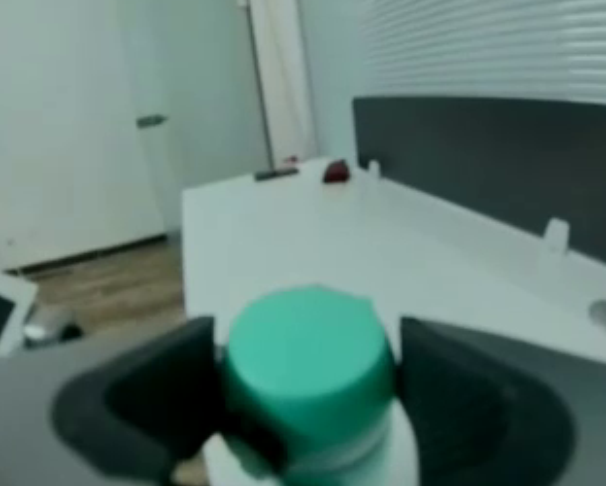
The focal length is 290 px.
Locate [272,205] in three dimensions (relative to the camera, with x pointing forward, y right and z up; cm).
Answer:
(81.2, -8.5, 10.5)

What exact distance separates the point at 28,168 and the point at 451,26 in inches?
108.50

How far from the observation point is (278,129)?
7.504 ft

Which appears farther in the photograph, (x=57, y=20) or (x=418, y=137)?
(x=57, y=20)

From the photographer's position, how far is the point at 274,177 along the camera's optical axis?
3.402 feet

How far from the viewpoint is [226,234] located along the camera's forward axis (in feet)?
2.25

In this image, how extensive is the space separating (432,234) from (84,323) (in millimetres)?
1916

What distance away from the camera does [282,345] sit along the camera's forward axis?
0.303 feet

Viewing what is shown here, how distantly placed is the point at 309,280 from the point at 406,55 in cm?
60.0

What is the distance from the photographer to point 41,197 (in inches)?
72.31

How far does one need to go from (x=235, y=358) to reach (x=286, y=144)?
2.45 meters

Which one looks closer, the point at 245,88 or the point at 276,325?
the point at 276,325

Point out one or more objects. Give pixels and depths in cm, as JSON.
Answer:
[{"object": "lid", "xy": [307, 360], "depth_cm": 8.8}]

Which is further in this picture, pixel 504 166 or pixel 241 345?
pixel 504 166

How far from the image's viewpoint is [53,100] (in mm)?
1582

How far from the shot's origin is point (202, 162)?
2.00 m

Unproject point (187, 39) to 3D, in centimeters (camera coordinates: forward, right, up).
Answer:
(159.0, -80.1, 135.0)

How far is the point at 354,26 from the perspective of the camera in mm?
740
